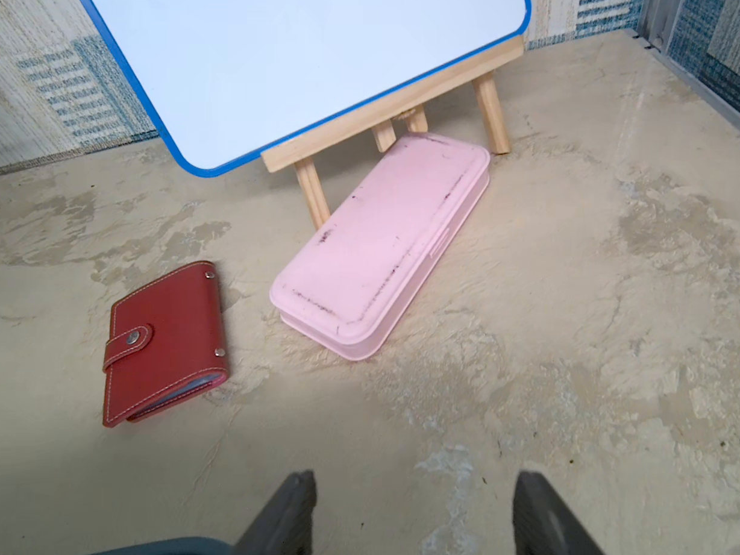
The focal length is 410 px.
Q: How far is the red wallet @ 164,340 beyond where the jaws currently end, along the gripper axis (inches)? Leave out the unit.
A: 7
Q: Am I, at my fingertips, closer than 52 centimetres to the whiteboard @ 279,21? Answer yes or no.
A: yes
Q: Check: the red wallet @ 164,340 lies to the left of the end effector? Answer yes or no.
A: yes
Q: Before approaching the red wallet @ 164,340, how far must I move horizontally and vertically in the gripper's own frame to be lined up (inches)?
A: 7 left, then 3 down
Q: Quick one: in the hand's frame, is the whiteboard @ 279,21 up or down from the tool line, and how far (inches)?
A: 4 up
